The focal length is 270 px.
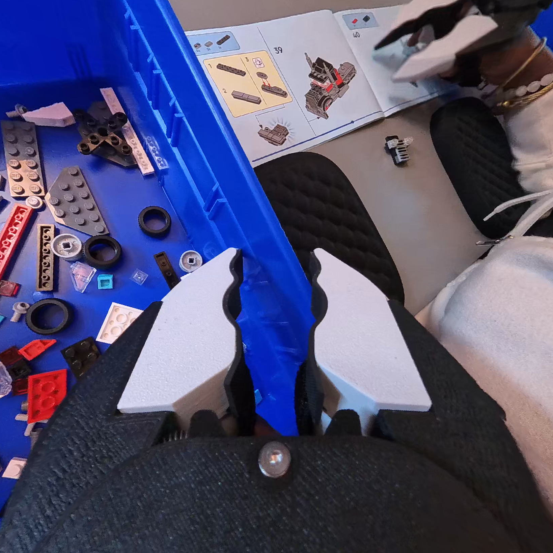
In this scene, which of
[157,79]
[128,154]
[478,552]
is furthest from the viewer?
[128,154]

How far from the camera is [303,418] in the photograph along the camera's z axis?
0.15 m

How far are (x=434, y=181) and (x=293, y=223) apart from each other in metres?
0.22

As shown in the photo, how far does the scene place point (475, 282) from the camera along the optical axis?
0.23 meters

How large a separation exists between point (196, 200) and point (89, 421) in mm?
125

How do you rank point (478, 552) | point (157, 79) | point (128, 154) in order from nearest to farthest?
point (478, 552), point (157, 79), point (128, 154)

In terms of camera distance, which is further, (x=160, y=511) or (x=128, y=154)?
(x=128, y=154)

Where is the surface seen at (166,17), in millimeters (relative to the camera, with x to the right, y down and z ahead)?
(-45, -107, 111)

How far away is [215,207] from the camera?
0.14 m

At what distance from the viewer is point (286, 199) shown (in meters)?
0.22

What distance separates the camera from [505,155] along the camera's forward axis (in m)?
0.36

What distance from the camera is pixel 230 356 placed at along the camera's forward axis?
7.4 cm

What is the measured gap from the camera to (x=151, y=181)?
0.19 metres

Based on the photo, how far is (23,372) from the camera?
15.1 cm

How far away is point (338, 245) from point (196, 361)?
18.2 cm

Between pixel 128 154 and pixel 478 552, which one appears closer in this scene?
pixel 478 552

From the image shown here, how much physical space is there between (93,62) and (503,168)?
45.0 cm

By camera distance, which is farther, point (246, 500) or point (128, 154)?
point (128, 154)

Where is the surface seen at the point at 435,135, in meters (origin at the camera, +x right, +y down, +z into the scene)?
(0.195, -0.173, 0.329)

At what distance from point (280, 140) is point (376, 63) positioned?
6.98 inches

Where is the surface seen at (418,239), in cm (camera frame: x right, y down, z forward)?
(15.7, -4.2, 29.9)

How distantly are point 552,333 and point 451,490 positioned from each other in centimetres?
20.4

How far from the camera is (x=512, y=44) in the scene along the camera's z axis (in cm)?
27.6
